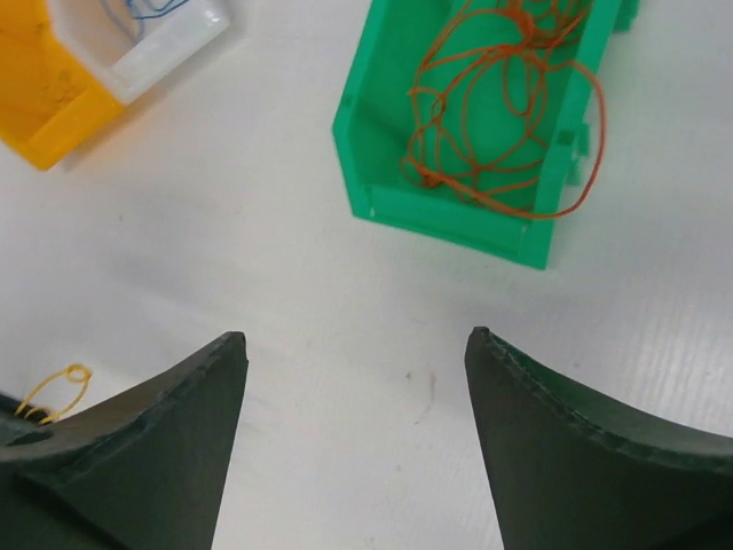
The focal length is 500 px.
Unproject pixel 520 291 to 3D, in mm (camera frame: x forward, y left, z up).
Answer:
(296, -92, -10)

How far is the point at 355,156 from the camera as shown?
0.277 metres

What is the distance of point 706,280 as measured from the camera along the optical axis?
0.256m

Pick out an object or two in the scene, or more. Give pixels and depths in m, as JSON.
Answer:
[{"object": "white table", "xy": [253, 229], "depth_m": 0.383}]

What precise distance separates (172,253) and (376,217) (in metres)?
0.207

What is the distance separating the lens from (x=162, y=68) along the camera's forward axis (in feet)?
1.288

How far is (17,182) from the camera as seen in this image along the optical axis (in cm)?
52.3

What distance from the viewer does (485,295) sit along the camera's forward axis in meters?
0.304

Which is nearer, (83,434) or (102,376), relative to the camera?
(83,434)

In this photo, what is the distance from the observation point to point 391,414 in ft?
1.068

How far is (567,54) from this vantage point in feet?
0.952

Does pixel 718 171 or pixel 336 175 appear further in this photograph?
pixel 336 175

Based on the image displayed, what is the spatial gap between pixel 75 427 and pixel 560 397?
83mm

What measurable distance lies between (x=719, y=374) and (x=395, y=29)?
249 mm

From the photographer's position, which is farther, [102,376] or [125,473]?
[102,376]

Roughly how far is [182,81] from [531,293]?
1.115 feet

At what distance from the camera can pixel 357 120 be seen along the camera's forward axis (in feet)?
0.881

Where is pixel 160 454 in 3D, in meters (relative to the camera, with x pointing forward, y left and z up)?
(0.084, 0.035, -0.031)
